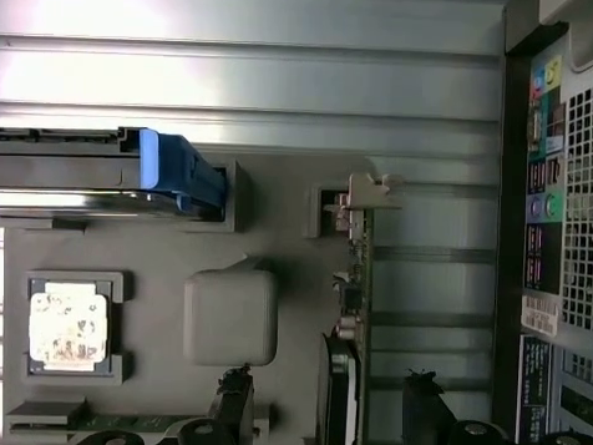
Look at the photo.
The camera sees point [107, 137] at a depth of 14.3 centimetres.
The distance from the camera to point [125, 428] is 26.6 centimetres.
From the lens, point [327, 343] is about 23.1 centimetres away.
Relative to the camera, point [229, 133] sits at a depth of 29.8 centimetres.
